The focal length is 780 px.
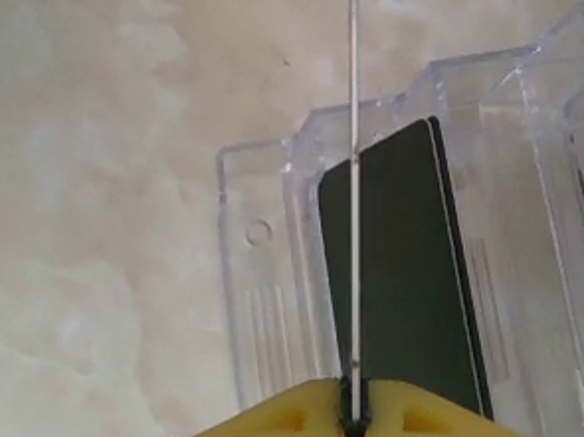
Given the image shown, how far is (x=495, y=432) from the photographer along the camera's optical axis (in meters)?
0.078

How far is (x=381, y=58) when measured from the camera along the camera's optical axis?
23.4 cm

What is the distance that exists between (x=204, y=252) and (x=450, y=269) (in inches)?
3.45

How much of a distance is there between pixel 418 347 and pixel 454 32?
111 mm

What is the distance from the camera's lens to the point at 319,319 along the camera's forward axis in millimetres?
221

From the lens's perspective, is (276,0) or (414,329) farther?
(276,0)

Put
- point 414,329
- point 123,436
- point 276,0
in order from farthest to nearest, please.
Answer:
point 276,0 > point 123,436 > point 414,329

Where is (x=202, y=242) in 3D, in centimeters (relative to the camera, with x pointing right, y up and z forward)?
(-2.5, -0.6, 22.6)

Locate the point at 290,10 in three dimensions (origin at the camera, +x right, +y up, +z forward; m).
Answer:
(-0.001, 0.065, 0.238)

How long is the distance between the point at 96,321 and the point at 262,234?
0.051 m

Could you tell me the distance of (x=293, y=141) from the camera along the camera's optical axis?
0.755 ft

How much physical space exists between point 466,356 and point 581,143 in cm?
10.3

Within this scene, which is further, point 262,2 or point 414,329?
point 262,2

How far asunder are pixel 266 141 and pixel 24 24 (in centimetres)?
8.3

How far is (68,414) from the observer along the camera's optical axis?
0.717 feet

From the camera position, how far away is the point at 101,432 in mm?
218

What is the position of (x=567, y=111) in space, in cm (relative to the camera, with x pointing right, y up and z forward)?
(8.4, 3.2, 23.0)

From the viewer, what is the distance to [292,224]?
0.226 m

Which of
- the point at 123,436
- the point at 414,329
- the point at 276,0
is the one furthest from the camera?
the point at 276,0

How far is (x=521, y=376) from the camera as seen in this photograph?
0.712 feet

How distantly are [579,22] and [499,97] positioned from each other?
3.7cm

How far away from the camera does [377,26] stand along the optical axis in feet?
0.774
